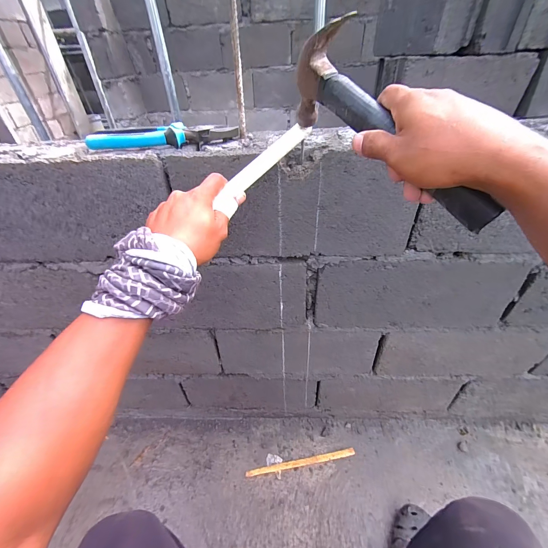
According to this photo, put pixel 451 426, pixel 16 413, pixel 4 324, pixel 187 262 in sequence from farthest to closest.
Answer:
1. pixel 451 426
2. pixel 4 324
3. pixel 187 262
4. pixel 16 413

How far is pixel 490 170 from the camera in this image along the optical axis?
19.9cm

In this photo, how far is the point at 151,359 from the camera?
0.749 m

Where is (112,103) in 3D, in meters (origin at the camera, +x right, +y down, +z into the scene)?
(-0.975, -1.029, 1.701)

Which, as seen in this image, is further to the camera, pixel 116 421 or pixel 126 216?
pixel 116 421

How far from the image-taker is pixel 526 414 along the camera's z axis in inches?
35.28

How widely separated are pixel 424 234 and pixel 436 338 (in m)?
0.304

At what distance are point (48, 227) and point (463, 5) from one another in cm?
122.5

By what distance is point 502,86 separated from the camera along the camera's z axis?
3.149ft

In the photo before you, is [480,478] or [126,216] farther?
[480,478]

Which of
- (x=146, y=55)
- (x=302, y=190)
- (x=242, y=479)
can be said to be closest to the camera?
(x=302, y=190)

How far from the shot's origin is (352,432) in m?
0.912

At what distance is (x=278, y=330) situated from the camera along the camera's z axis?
66.7cm

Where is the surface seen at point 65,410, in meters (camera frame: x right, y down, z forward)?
(-0.161, 0.105, 0.211)

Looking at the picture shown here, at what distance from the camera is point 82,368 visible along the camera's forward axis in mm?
229

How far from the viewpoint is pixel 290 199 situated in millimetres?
459

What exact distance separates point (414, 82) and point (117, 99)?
5.389 ft

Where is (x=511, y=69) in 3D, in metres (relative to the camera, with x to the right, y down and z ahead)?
(0.760, -0.655, 0.931)

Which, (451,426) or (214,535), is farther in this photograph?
(451,426)

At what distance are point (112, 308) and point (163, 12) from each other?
209.6cm

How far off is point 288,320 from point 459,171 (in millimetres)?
477

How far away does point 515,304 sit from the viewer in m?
0.599

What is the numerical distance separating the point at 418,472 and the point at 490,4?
4.468 ft
